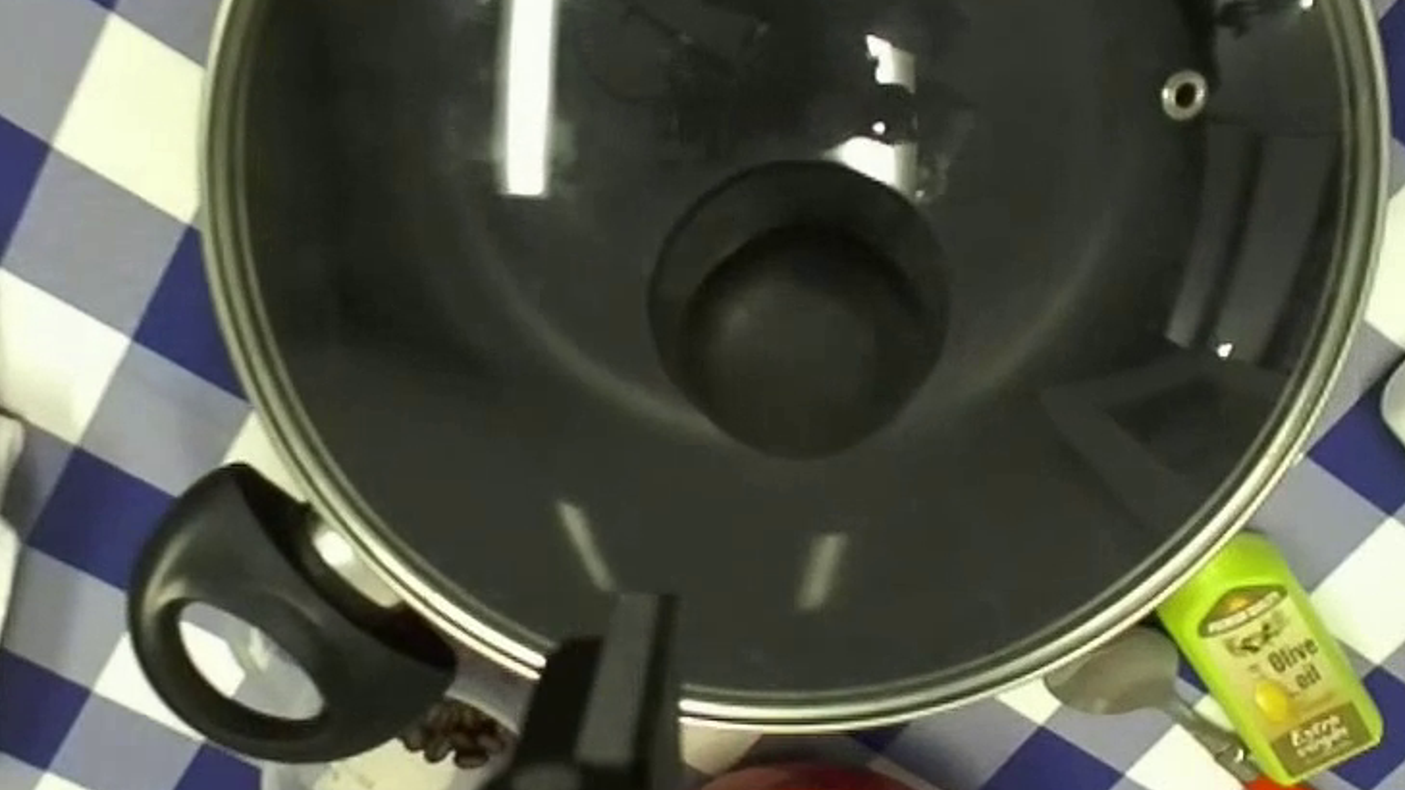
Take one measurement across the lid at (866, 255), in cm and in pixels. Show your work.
Real size ≈ 24.9 cm
Edge pixels: (212, 255), (1367, 255)
Size in the image = 1367 - 212 = 1155 px
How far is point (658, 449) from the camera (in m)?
0.414
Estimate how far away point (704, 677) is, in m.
0.375
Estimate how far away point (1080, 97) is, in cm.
37.9
